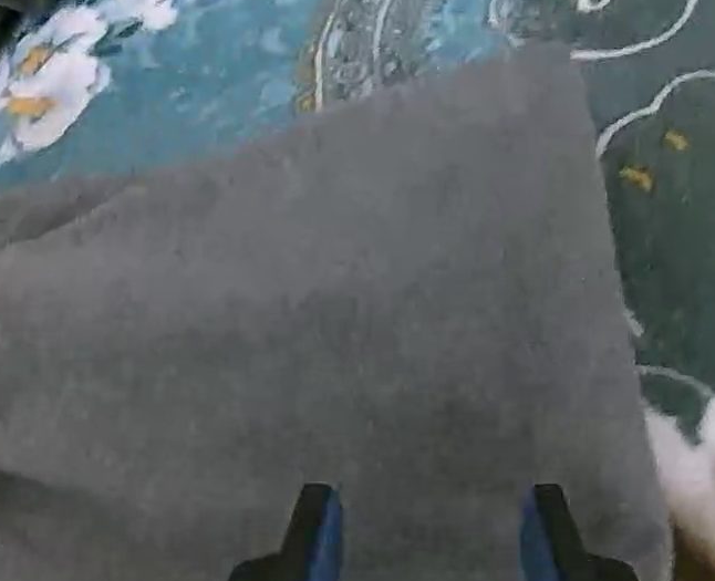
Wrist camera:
[request] Between point [578, 50] and point [85, 448], what's closest to the camera?
[reply] Point [85, 448].
[request] What's the camera's distance to point [607, 125]?
[reply] About 20.0 cm.
[request] What's the distance between point [446, 152] and point [578, 50]?
[reply] About 8.1 cm.
[request] Please determine how far apart point [366, 20] and point [458, 270] are.
[reply] About 14.0 cm.
[request] So how far is point [24, 263] from point [607, 125]?
[reply] About 19.1 cm.
[request] For point [24, 263] and point [366, 20], which is farther from the camera?
[reply] Point [366, 20].
[request] What is the depth value of point [458, 270]?
[reply] About 16.0 cm.
[request] I'd like the distance from the camera to point [446, 152].
[reply] About 17.3 cm.
